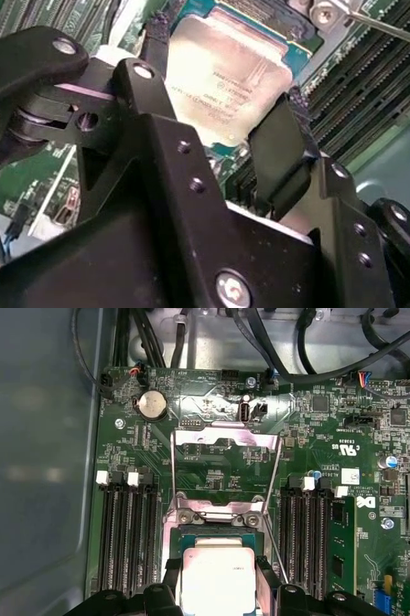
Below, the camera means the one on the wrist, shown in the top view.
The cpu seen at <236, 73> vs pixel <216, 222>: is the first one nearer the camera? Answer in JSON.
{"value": false}
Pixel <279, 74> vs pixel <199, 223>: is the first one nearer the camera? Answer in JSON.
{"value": false}
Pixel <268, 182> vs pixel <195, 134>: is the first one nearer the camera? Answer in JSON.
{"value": false}
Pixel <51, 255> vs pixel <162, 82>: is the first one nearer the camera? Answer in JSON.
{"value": true}
